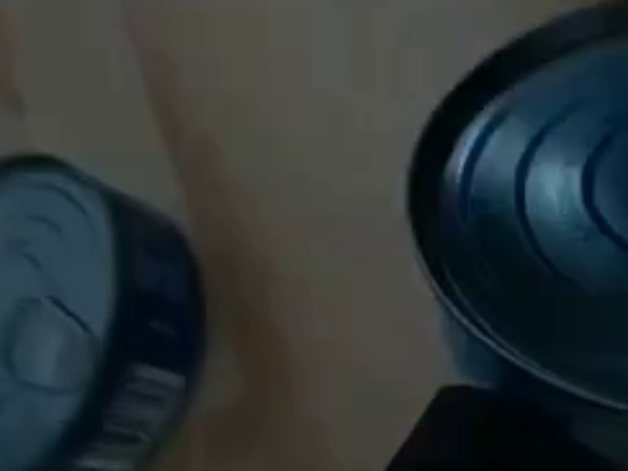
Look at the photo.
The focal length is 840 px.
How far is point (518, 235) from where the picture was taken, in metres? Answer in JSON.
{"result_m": 0.114}
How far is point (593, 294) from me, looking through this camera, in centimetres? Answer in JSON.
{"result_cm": 10.7}
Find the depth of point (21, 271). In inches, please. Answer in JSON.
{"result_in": 8.4}
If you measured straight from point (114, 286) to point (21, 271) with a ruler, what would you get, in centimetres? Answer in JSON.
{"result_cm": 3.3}
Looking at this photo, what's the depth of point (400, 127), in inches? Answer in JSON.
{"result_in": 8.1}
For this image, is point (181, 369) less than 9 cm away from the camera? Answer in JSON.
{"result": false}
